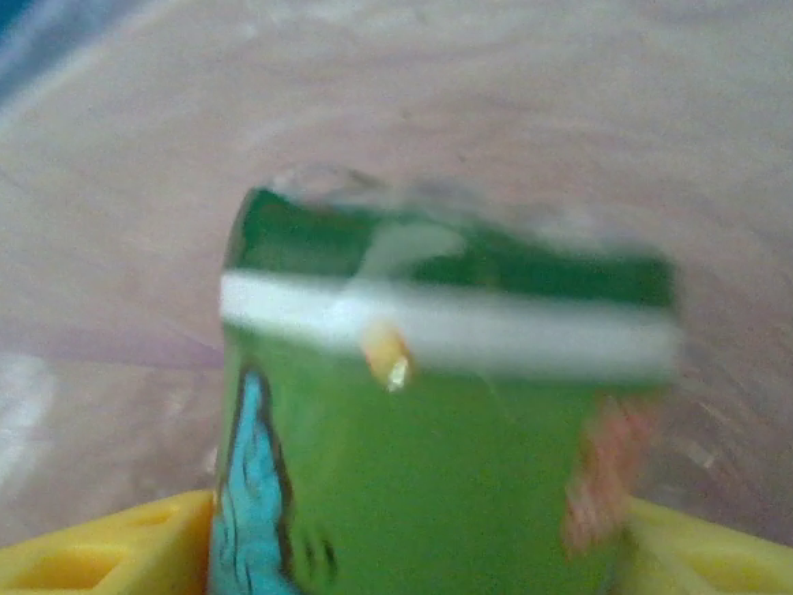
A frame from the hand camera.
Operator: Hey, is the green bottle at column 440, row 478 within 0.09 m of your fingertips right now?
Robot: yes
